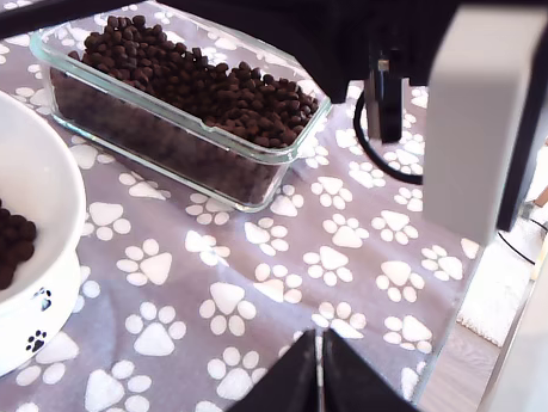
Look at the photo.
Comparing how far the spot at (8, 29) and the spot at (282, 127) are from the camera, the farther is the spot at (282, 127).
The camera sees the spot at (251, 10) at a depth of 204 mm.
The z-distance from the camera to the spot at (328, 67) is 202 mm.
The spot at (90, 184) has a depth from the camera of 352 mm.
